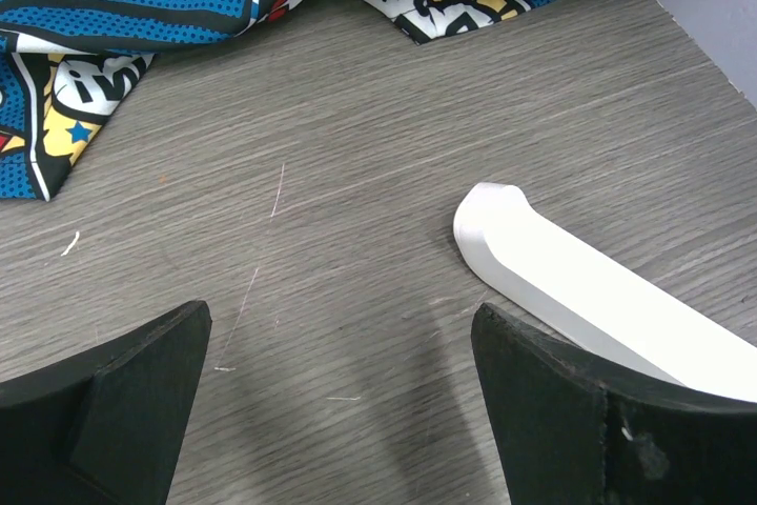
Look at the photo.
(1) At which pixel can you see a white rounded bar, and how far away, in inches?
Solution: (578, 295), 6.7 in
